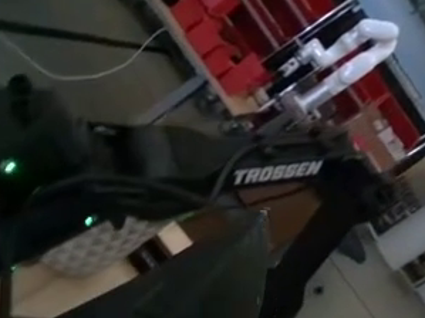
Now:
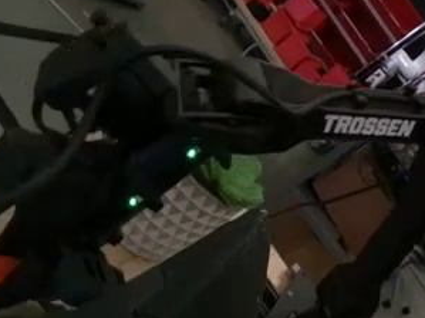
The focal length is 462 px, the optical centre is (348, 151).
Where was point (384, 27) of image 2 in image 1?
[296, 11]
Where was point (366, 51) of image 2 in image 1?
[277, 34]
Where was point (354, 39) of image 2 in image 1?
[266, 21]
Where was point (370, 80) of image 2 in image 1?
[283, 68]
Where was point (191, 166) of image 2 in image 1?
moved
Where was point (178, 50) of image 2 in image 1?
moved
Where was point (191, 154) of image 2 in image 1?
moved
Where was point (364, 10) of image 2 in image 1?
out of view
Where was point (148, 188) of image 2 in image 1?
moved
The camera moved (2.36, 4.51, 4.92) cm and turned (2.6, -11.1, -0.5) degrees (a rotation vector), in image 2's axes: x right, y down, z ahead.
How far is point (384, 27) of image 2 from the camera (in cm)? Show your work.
Match in image 1: (296, 11)
Lens distortion: small
Corrected for the turn = (296, 11) rotated by (-2.6, 11.1, 0.5) degrees = (387, 34)
Disparity in y = 34 - 27 = 7 px, too small to triangulate
Depth by eye ~ 401.8 cm
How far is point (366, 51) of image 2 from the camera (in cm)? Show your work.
Match in image 1: (277, 34)
Lens distortion: small
Corrected for the turn = (277, 34) rotated by (-2.6, 11.1, 0.5) degrees = (368, 57)
Disparity in y = 57 - 51 = 6 px, too small to triangulate
Depth by eye ~ 402.9 cm
